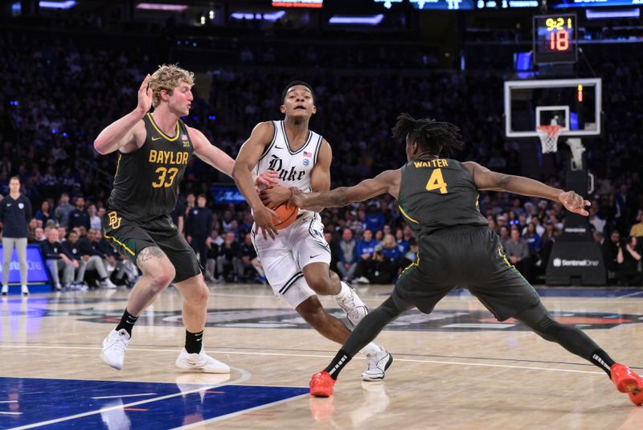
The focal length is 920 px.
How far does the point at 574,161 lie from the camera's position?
17.4m

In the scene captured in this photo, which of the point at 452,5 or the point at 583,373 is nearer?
the point at 583,373

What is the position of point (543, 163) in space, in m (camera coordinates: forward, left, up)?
(29.94, -7.25, 1.68)

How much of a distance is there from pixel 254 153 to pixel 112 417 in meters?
2.29

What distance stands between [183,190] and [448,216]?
65.1ft

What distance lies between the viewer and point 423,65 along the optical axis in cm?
3428

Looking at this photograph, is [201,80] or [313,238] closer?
[313,238]

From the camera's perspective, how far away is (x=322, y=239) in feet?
21.7

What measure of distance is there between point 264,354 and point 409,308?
2.33 meters

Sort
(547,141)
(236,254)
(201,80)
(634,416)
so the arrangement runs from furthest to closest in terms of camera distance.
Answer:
(201,80) > (236,254) > (547,141) > (634,416)

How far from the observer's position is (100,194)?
2334 cm

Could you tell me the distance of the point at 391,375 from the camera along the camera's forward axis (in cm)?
636

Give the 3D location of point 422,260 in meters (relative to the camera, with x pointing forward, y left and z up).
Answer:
(5.43, -0.60, -0.27)

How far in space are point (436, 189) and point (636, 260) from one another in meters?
13.1

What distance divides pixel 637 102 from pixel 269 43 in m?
13.1

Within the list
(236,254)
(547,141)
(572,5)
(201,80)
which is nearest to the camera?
(547,141)

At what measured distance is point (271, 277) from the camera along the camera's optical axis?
6516mm

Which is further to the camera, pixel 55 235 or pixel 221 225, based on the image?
pixel 221 225

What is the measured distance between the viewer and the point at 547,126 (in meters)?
17.5

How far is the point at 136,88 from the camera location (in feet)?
96.2

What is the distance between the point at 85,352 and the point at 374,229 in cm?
1460

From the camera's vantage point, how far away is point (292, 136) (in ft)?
21.6

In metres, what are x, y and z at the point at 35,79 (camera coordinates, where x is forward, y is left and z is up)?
(27.42, 8.53, 4.03)
